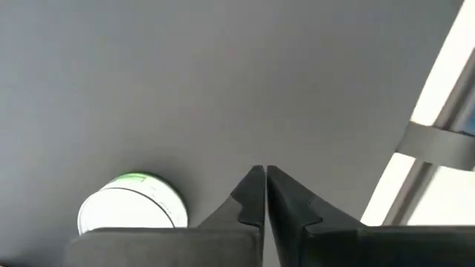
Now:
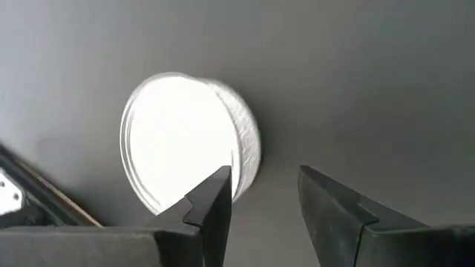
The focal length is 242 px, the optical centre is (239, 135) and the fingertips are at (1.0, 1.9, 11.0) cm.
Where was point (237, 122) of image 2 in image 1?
[161, 204]
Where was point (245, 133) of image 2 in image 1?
[169, 208]
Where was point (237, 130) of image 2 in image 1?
[164, 209]
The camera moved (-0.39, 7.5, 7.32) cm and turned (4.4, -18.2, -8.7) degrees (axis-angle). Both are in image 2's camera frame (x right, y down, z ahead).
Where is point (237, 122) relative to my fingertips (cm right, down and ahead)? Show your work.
Same point in image 1: (161, 204)
Lens distortion: small
Without the rotation = (161, 204) rotated by (-4.4, 18.2, 8.7) degrees = (229, 214)
Parallax in y = 214 − 122 = 92 px
Pixels from centre = 214 − 135 = 79 px
Depth = (focal length × move down − pixels from centre × move ahead) ÷ parallax = (242 × 7.5 − 79 × 7.32) ÷ 92 = (1815 − 578.28) ÷ 92 = 1236.72 ÷ 92 = 13.4 cm
Right of the camera = (x − centre x) × depth ÷ focal length = (237 − 239) × 13.4 ÷ 242 = -0.1 cm
Down from the camera = (y − centre y) × depth ÷ focal length = (122 − 135) × 13.4 ÷ 242 = -0.7 cm
From the fingertips = (right, down, depth) − fingertips = (-0.1, -0.7, 13.4) − (1.0, 1.9, 11.0) = (-1.1, -2.6, 2.4) cm
Between the fingers? no
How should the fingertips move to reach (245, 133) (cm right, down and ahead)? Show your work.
Same point in image 1: (169, 208)
Lens distortion: small
Without the rotation = (169, 208) rotated by (-4.4, 18.2, 8.7) degrees = (235, 219)
Parallax in y = 219 − 133 = 86 px
Pixels from centre = 219 − 135 = 84 px
Depth = (focal length × move down − pixels from centre × move ahead) ÷ parallax = (242 × 7.5 − 84 × 7.32) ÷ 86 = (1815 − 614.88) ÷ 86 = 1200.12 ÷ 86 = 14.0 cm
Right of the camera = (x − centre x) × depth ÷ focal length = (245 − 239) × 14.0 ÷ 242 = 0.3 cm
Down from the camera = (y − centre y) × depth ÷ focal length = (133 − 135) × 14.0 ÷ 242 = -0.1 cm
From the fingertips = (right, down, depth) − fingertips = (0.3, -0.1, 14.0) − (1.0, 1.9, 11.0) = (-0.7, -2.0, 3.0) cm
Between the fingers? no
